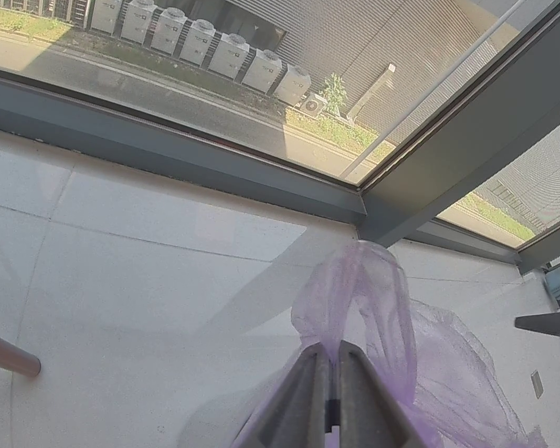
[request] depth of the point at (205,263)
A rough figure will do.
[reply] The camera is 45 centimeters from the point at (205,263).
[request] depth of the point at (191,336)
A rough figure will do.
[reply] The camera is 38 centimeters from the point at (191,336).
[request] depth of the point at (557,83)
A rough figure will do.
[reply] The camera is 27 centimeters from the point at (557,83).
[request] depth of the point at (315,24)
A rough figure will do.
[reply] The camera is 38 centimeters from the point at (315,24).
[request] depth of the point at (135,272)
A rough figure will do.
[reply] The camera is 39 centimeters from the point at (135,272).
